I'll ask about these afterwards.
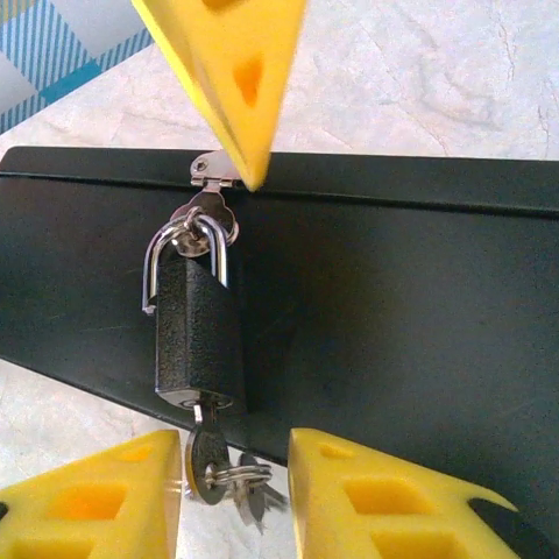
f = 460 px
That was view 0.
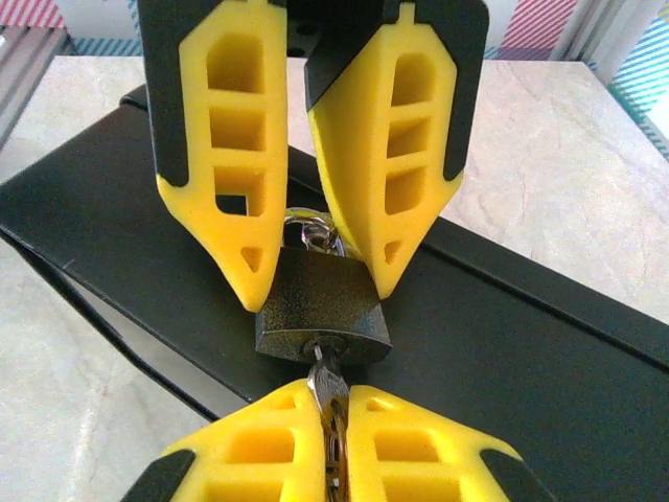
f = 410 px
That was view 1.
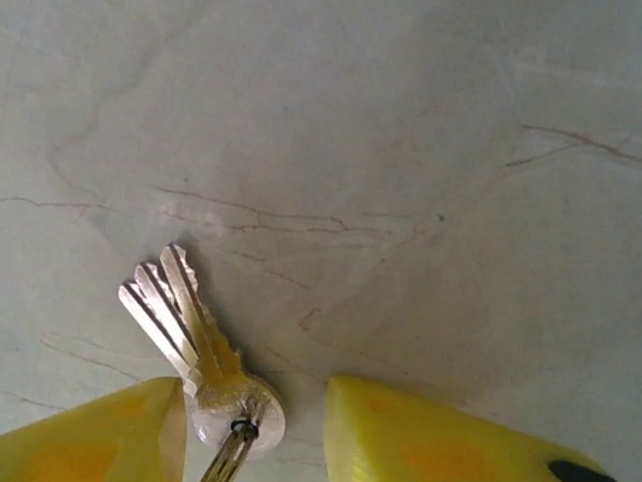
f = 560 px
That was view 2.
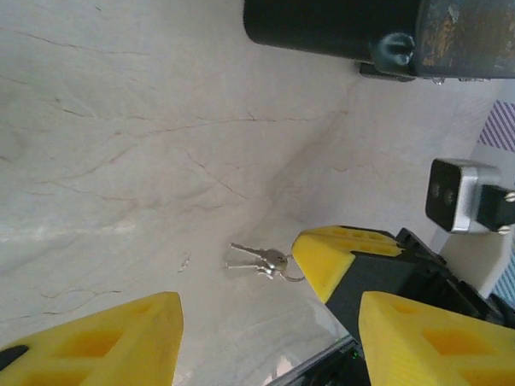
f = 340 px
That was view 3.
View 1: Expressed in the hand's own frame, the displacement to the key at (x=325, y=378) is 0.2 cm to the left, 1.1 cm up and 0.2 cm back.
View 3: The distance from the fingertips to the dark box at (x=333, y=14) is 10.5 cm.
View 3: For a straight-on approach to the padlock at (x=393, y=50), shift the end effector 4.2 cm to the right and 6.3 cm up.
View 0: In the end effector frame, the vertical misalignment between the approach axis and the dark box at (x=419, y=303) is 2.1 cm up.
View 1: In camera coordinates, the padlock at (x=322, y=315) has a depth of 9.2 cm.
